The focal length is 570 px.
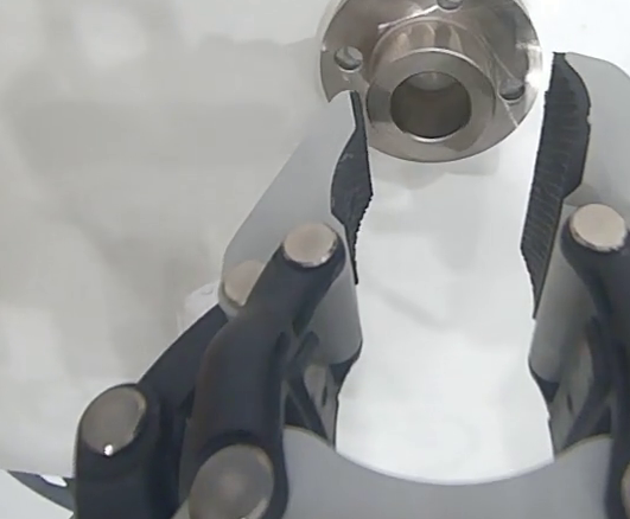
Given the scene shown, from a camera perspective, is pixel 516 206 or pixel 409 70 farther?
pixel 516 206

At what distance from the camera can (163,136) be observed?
172 mm

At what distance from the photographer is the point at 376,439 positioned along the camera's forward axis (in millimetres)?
280

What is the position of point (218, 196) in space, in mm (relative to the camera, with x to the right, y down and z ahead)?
(-29, -19, 186)

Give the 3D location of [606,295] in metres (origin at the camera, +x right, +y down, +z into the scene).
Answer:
(0.038, 0.006, 0.074)

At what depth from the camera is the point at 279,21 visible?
139 millimetres

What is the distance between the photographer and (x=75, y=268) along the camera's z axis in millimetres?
220

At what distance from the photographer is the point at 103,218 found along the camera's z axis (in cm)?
20.0

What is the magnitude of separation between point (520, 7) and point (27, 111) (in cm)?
13.6

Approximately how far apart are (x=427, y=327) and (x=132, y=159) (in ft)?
0.373

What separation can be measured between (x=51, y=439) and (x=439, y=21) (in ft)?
0.887

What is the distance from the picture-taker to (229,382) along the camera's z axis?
7.7cm

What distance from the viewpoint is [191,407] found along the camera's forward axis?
8.6cm

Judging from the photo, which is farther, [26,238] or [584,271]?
[26,238]

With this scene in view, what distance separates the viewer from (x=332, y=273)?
0.287ft

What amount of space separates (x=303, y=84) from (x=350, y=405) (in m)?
0.154

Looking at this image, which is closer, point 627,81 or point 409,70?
point 627,81
